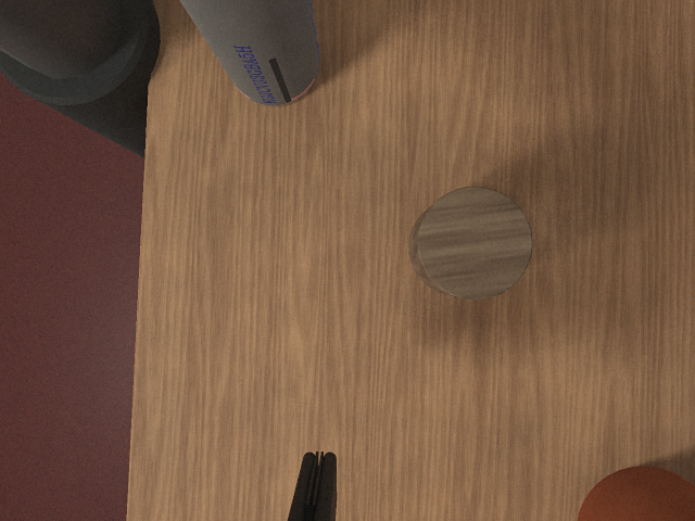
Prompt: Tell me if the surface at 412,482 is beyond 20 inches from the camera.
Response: nope

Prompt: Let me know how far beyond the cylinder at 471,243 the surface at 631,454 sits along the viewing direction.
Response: approximately 1.6 inches

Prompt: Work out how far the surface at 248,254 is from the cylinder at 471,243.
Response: approximately 4.9 inches

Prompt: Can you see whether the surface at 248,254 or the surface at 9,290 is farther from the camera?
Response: the surface at 9,290

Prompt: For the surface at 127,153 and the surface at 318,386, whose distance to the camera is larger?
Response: the surface at 127,153

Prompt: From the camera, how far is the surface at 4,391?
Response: approximately 45.1 inches

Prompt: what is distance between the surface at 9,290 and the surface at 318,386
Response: approximately 45.7 inches

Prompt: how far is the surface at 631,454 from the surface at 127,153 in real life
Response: approximately 45.5 inches

